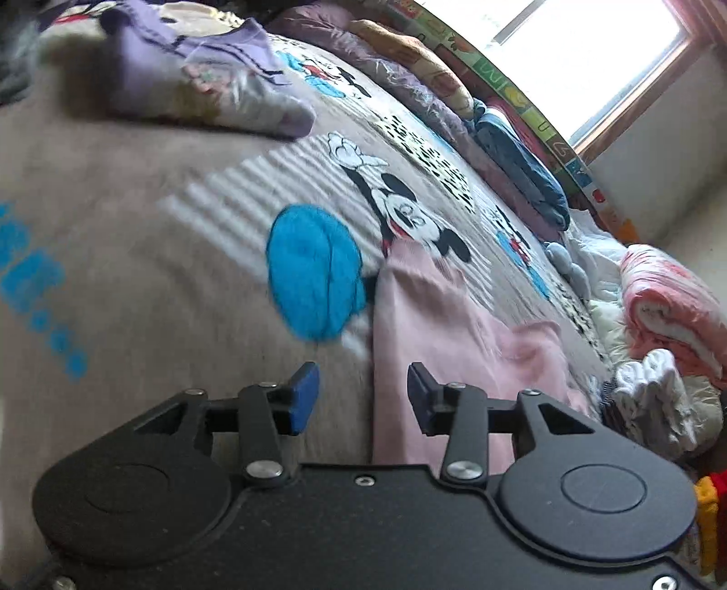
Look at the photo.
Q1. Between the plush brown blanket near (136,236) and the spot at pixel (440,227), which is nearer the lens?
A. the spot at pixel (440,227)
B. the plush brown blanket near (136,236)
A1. B

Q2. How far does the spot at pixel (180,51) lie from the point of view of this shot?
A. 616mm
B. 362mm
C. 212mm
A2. C

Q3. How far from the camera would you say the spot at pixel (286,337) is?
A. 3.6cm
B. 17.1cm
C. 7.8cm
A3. B

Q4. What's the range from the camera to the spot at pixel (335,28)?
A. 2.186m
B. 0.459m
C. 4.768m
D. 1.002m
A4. D

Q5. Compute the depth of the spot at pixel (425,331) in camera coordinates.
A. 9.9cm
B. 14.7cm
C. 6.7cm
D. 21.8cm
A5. D

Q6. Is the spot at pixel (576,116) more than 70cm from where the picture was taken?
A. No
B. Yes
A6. B

